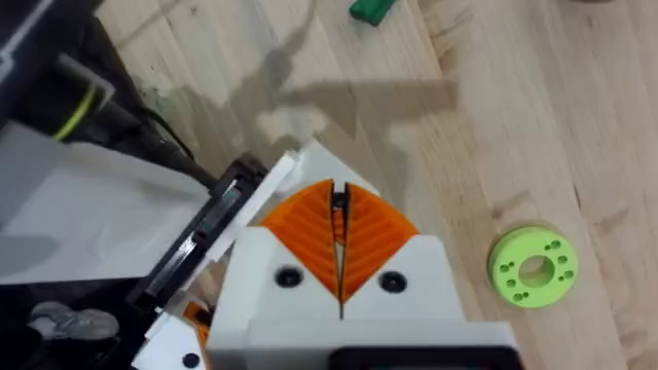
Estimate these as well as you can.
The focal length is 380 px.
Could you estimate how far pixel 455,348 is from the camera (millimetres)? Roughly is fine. 88
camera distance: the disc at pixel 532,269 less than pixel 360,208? No
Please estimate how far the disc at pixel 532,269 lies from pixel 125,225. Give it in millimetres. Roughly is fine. 412
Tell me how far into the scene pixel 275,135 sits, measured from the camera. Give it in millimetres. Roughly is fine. 385
